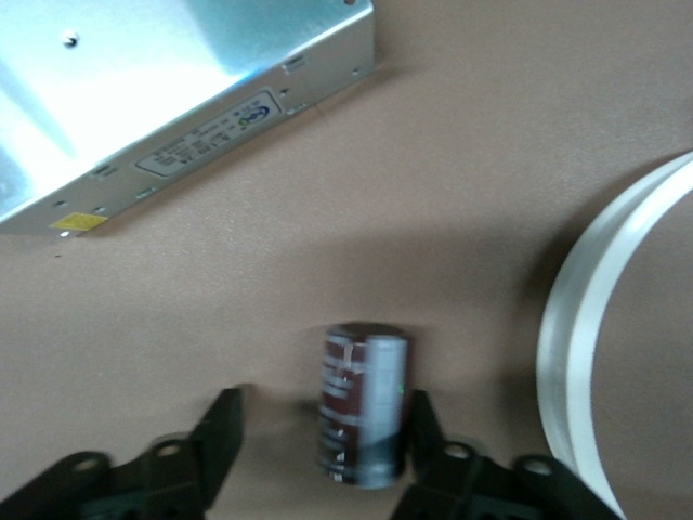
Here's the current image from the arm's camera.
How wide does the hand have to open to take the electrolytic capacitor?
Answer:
2.8 cm
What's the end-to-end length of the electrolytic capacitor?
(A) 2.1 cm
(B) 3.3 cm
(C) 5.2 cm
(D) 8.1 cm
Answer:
(C)
